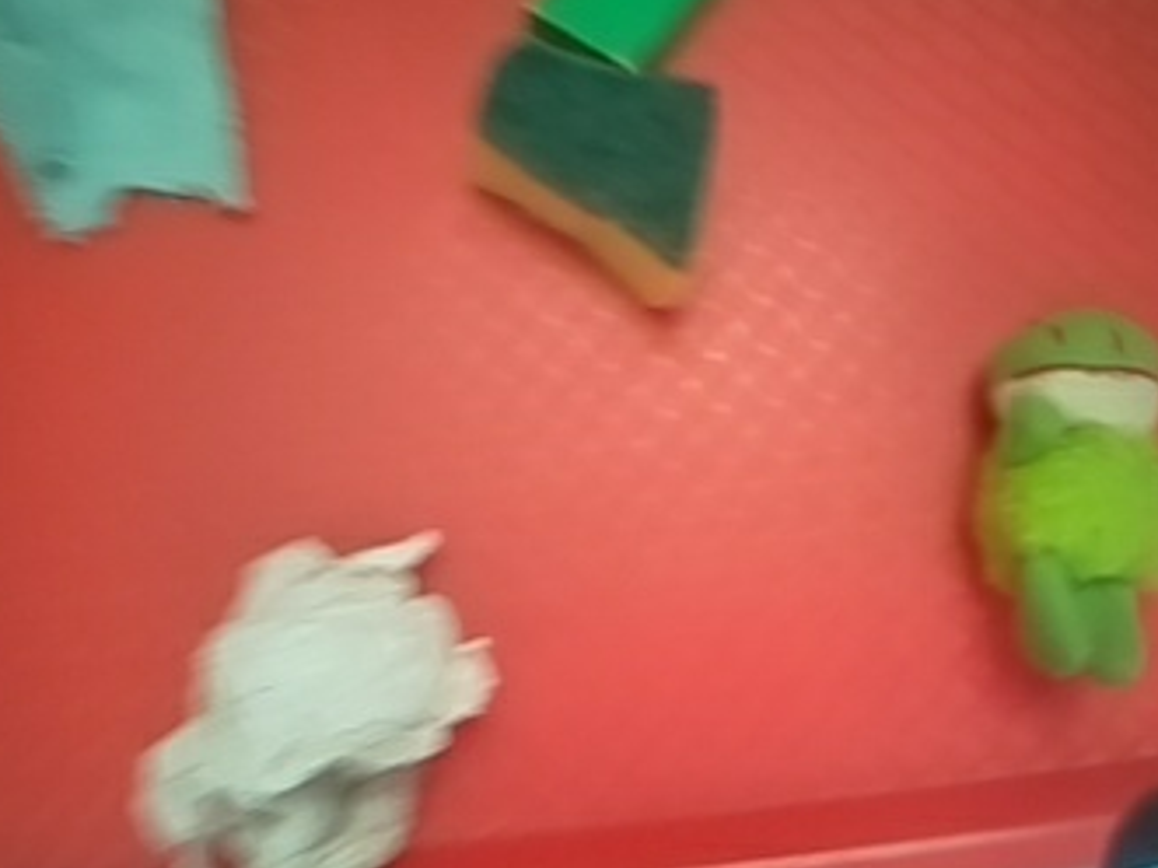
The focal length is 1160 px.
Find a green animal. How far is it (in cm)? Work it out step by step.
Location: (1086, 495)
Opposite edges: (1081, 675), (1111, 315)
Span in the image = √((1111 - 1081)² + (675 - 315)²) = 361 px
True span ≈ 7.1 cm
Distance from the camera = focal length · true span / span in the image = 1160 · 7.1 / 361 = 22.8 cm
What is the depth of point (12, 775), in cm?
23.4
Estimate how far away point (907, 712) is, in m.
0.245
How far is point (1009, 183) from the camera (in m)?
0.261
